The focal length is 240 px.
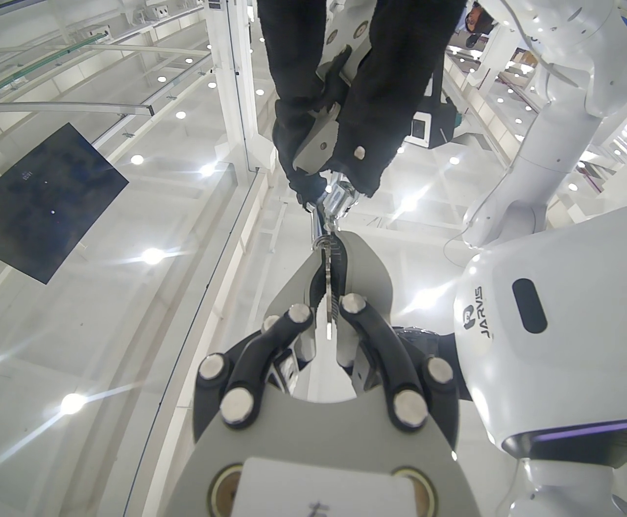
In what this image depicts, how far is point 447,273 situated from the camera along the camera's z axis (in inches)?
143.96

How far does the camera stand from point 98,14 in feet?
11.421

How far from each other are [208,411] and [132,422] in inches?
172.86

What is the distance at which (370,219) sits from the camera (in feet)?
13.613

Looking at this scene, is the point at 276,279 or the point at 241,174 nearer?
the point at 276,279

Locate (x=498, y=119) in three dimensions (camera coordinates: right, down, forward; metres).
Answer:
(3.382, -2.452, 4.395)

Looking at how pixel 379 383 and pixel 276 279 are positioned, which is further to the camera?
pixel 276 279

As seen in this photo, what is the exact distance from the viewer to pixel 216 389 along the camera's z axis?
0.066 meters

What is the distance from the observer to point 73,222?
2.407m

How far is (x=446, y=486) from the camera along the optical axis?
45mm

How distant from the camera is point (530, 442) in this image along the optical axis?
9.40 inches

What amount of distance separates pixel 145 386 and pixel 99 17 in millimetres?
6151

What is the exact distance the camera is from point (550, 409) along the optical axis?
0.730 ft

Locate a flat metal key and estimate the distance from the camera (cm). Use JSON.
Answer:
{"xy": [327, 293], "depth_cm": 11.7}

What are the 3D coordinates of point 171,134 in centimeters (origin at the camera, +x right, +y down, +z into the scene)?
(-284.3, -215.8, 430.5)

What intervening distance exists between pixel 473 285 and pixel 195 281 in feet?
13.078

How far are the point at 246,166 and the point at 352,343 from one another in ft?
16.045

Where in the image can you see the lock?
[338,199]

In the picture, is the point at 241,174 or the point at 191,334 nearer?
the point at 191,334
